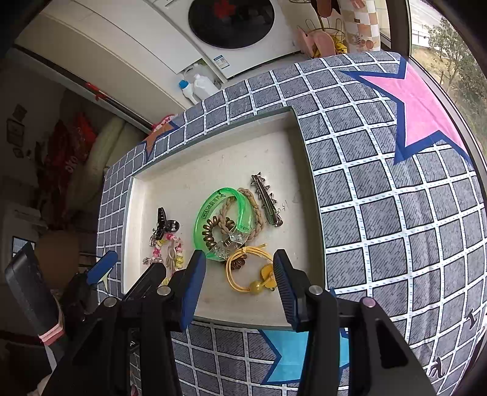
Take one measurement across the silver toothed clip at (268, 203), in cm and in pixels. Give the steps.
Real size ~ 6.1 cm
Opposite edges: (255, 174), (279, 226)
Size in the image = sqrt((279 - 255)**2 + (226 - 174)**2) = 57 px
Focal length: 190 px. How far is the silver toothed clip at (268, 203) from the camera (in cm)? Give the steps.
Distance = focal length * real size / size in the image = 190 * 6.1 / 57 = 20.3 cm
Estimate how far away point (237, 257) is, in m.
0.18
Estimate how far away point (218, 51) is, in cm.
89.7
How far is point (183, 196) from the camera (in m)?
0.26
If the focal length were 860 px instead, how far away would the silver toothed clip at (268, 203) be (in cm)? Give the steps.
Distance = focal length * real size / size in the image = 860 * 6.1 / 57 = 92.0 cm
